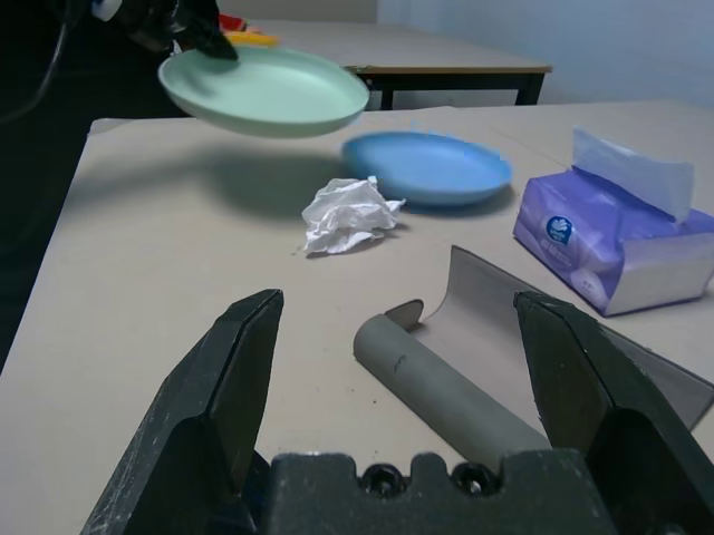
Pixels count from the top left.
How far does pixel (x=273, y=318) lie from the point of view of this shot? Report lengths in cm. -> 11.1 cm
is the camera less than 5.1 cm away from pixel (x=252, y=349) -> Nope
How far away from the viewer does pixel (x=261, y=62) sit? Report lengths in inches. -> 18.9 in
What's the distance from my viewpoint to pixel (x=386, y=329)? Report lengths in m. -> 0.248 m
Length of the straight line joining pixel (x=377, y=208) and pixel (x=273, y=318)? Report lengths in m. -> 0.269 m
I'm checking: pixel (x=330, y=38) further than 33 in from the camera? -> Yep
